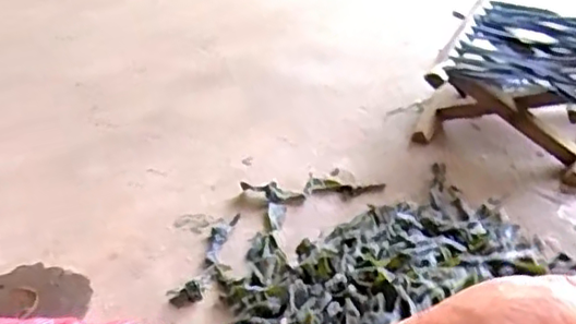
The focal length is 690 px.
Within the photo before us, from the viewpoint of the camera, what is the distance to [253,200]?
983mm

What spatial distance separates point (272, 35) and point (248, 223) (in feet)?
2.16

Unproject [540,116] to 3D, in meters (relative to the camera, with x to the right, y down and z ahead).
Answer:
(0.377, -0.068, 1.044)

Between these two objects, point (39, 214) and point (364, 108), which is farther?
point (364, 108)

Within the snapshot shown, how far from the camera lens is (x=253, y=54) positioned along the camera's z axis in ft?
4.89

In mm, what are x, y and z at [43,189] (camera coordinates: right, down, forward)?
(-368, 41, 1015)

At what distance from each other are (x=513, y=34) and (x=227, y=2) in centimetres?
68.7

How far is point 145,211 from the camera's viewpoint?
0.97 metres

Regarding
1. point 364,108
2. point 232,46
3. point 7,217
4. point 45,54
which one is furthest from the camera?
point 232,46

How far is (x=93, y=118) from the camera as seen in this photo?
1155mm

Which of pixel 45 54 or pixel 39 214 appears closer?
pixel 39 214

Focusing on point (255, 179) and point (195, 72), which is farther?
point (195, 72)

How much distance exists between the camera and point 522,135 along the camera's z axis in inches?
42.53

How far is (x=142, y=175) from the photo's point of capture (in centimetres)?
102.4

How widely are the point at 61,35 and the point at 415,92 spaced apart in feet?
2.40

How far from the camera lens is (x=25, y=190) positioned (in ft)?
3.34

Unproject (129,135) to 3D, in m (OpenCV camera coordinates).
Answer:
(-0.270, -0.045, 1.157)

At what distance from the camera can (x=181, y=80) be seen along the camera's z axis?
1275 millimetres

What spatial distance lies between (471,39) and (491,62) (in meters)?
0.05

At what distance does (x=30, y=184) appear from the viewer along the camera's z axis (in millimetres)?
1022

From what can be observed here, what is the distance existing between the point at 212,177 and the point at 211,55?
32.6 centimetres

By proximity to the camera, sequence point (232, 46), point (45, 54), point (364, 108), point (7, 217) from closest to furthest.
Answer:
1. point (7, 217)
2. point (364, 108)
3. point (45, 54)
4. point (232, 46)

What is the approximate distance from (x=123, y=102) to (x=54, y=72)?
0.15m
